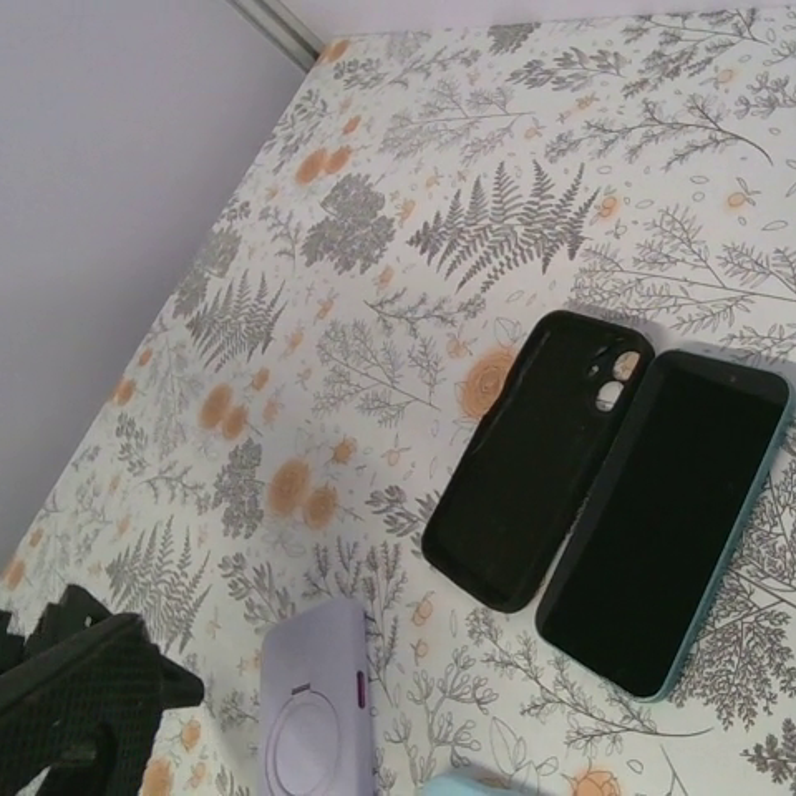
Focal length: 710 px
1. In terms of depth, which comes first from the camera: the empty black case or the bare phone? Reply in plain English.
The bare phone is in front.
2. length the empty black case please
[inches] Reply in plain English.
6.0 inches end to end.
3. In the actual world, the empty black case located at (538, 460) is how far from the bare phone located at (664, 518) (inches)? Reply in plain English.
3.1 inches
